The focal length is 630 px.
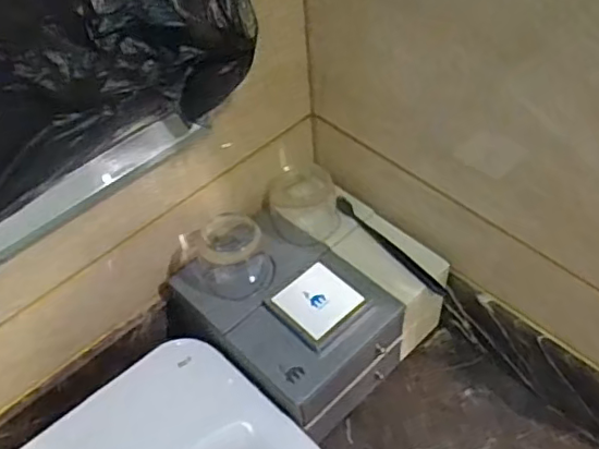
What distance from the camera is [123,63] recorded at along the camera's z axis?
0.515 m

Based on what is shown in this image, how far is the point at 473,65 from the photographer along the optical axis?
57.0cm

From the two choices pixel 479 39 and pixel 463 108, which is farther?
pixel 463 108

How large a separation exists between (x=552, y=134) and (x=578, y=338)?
248 millimetres

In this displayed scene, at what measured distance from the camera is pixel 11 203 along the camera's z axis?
1.788ft

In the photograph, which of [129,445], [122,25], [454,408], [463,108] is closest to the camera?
[122,25]

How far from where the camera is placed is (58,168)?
1.836 ft

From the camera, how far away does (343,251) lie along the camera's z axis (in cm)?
78.1

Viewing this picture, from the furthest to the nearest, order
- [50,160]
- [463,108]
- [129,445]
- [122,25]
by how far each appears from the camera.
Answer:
1. [129,445]
2. [463,108]
3. [50,160]
4. [122,25]

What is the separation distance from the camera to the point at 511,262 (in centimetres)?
69.4

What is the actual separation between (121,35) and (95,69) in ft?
0.113

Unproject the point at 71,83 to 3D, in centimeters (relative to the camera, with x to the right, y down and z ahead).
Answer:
(-18.3, -11.3, 50.8)

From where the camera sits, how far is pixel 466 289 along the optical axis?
768 mm

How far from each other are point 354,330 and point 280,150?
10.00 inches

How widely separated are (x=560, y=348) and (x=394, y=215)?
25.0 cm

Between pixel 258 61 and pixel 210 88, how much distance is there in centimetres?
15.6

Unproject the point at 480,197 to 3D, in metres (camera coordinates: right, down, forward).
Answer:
(0.192, -0.028, 0.672)

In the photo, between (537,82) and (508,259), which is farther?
(508,259)

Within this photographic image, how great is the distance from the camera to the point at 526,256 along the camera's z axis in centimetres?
67.2

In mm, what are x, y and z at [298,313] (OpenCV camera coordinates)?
(-1, 100, 712)

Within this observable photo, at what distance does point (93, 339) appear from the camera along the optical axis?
0.748m

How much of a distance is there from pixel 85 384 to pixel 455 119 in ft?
1.730

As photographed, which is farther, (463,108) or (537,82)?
(463,108)
